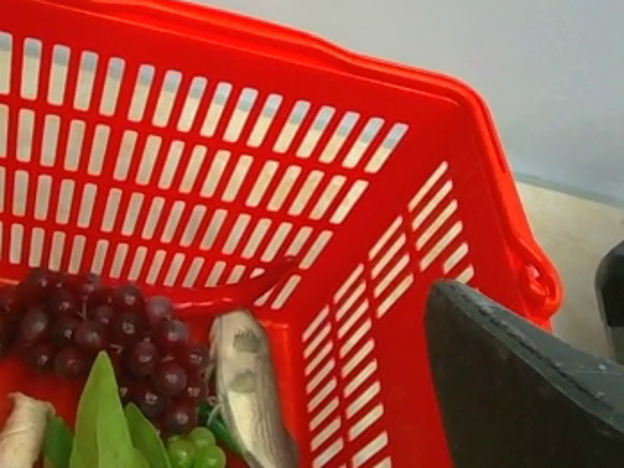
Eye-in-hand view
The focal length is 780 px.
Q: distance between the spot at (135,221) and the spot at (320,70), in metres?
~0.186m
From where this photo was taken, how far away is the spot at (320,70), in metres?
~0.437m
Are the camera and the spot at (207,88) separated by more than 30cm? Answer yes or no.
yes
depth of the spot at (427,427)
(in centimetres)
~42.6cm
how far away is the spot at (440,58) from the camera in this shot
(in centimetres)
~76.3cm
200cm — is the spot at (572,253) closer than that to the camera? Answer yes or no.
yes
